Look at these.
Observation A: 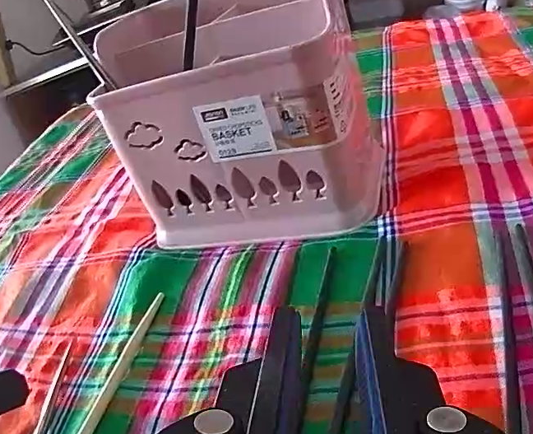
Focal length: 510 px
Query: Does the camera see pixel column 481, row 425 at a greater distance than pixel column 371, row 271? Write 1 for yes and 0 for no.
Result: 0
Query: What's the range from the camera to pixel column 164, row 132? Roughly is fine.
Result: approximately 0.28 metres
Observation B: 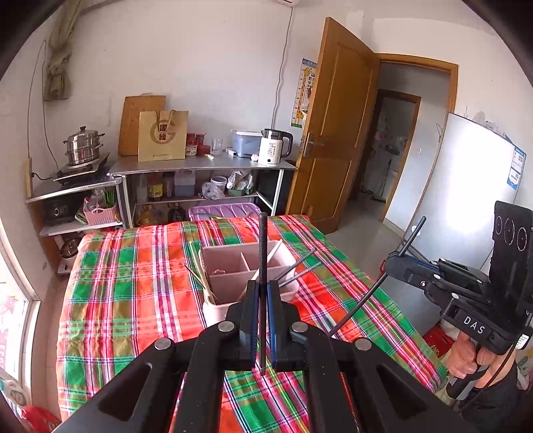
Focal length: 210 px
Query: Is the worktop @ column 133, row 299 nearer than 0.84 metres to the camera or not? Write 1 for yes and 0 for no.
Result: 1
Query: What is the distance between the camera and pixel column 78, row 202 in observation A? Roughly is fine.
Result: approximately 0.43 metres
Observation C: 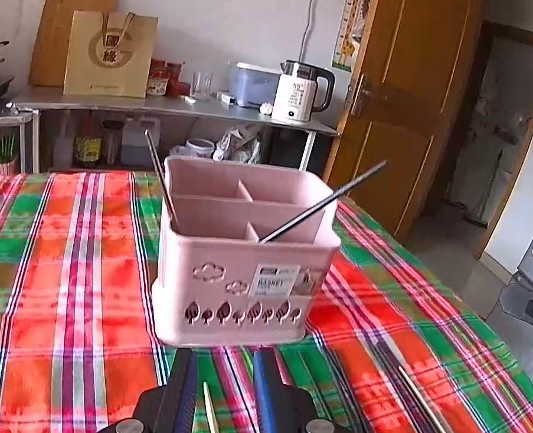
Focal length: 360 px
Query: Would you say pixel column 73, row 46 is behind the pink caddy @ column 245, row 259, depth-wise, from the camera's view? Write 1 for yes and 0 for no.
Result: 1
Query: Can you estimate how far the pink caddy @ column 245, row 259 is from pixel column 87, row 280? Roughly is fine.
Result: approximately 0.18 metres
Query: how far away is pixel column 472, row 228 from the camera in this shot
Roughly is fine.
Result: approximately 3.44 metres
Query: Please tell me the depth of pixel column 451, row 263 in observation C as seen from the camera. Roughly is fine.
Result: approximately 2.47 metres
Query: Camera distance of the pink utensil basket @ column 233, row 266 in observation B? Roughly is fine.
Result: approximately 0.35 metres
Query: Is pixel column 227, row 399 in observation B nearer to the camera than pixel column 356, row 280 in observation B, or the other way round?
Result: pixel column 227, row 399 in observation B
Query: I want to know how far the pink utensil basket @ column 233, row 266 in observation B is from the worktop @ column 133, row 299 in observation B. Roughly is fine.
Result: approximately 0.23 metres
